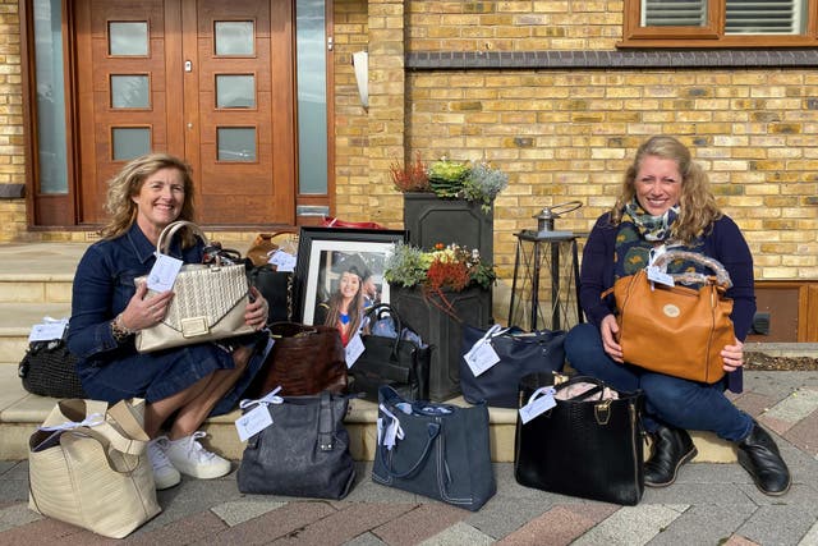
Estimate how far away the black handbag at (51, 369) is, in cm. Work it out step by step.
Edges: (17, 368), (76, 368)
True size ≈ 25.5 cm
Apparent size = 76 - 17 = 59 px
Focal length ≈ 720 px
Depth = focal length × true size / apparent size = 720 × 25.5 / 59 = 311.2 cm
